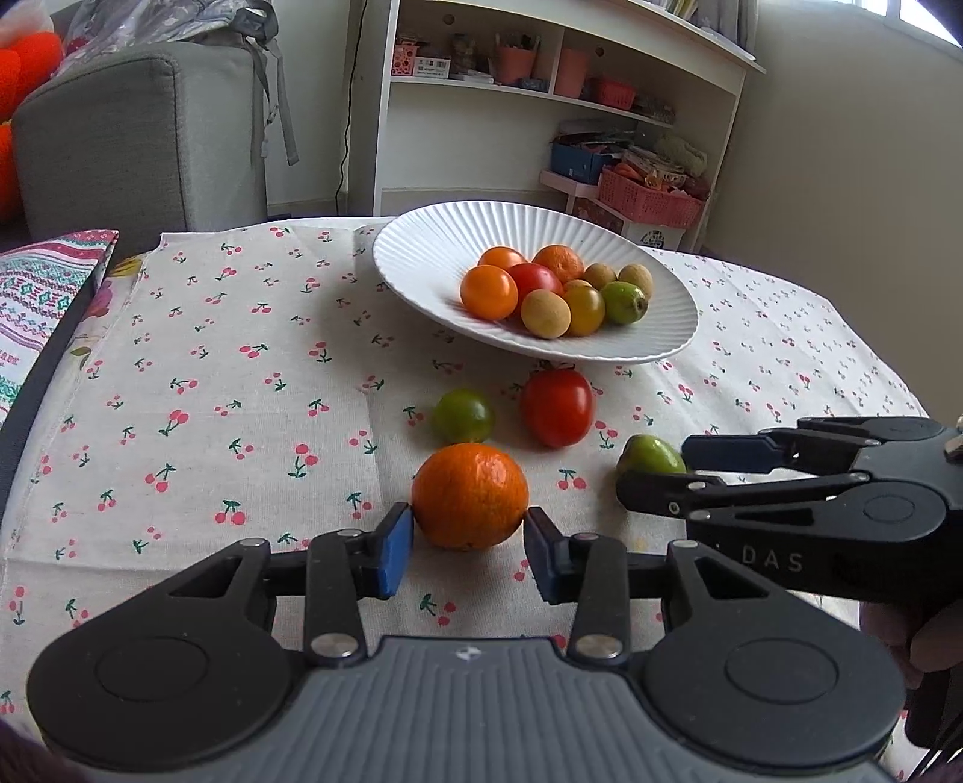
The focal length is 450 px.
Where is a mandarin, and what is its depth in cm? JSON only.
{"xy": [469, 490], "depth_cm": 14.0}
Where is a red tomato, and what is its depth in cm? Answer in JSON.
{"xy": [557, 398], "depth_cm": 20.2}
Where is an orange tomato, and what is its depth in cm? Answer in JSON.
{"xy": [489, 292], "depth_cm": 23.5}
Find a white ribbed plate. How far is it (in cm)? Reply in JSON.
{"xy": [426, 251], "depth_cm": 28.4}
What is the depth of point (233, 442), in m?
0.188
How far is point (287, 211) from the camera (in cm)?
104.9
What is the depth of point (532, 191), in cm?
133.7
